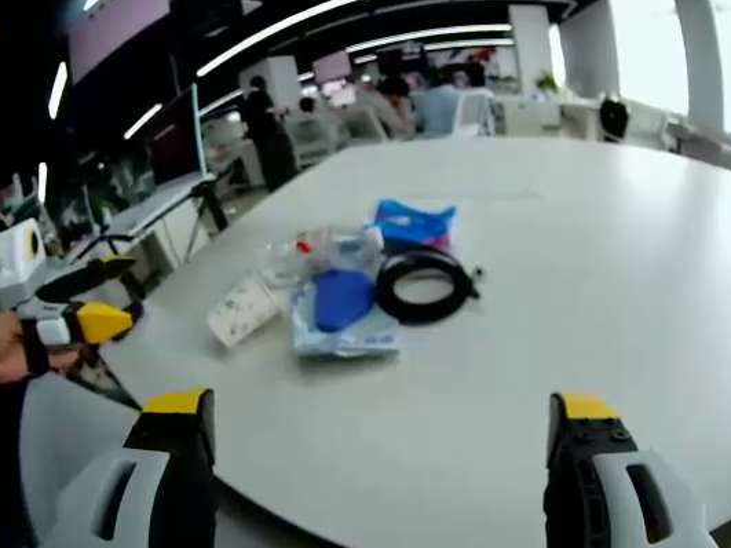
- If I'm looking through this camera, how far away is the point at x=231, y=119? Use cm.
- 425.2 centimetres.
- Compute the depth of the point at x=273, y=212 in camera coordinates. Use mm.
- 706 millimetres.
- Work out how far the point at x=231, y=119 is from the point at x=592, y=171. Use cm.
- 536.2 centimetres.
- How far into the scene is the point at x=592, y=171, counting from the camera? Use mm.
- 535 millimetres.
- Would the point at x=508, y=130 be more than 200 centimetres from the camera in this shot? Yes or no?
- Yes.
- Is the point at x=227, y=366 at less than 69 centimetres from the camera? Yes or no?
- Yes.
